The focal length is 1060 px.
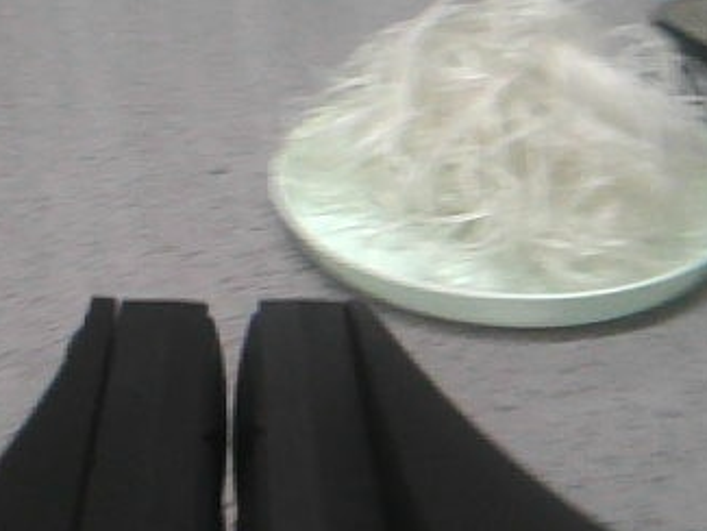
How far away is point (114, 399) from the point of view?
97 millimetres

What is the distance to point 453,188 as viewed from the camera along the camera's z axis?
393mm

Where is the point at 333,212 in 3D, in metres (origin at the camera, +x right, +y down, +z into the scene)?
(-0.008, -0.021, 0.424)

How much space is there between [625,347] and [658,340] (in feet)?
0.037

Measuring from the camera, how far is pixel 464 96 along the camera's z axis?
0.397 m

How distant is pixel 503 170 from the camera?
38.8 centimetres

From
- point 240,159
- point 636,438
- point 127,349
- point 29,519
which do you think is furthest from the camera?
point 240,159

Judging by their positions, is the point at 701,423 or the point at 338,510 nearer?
the point at 338,510

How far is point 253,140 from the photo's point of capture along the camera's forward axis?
1.704ft

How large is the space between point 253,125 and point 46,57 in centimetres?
17.3

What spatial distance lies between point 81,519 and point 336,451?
0.075ft

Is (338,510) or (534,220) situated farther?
(534,220)

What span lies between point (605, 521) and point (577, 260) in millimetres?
101

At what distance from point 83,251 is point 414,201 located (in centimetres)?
14.2

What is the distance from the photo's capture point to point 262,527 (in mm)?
86

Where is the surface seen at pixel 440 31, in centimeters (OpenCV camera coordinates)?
(3.4, -9.0, 41.2)

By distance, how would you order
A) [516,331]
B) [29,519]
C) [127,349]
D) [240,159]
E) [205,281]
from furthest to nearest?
[240,159], [205,281], [516,331], [127,349], [29,519]

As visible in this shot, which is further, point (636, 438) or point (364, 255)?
point (364, 255)

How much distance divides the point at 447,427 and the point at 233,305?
12.43 inches

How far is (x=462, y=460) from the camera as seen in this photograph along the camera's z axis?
0.087 metres

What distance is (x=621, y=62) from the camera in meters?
0.398

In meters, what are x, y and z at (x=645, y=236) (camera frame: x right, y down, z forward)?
(0.102, -0.011, 0.392)

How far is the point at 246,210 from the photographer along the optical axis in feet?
1.513
